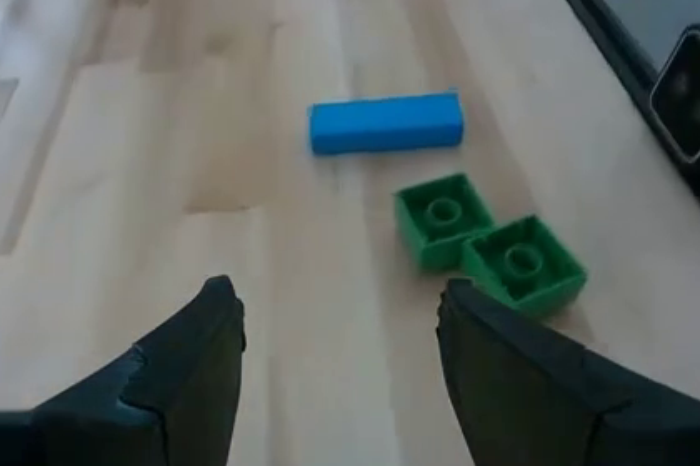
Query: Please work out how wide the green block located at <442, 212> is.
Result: approximately 35mm
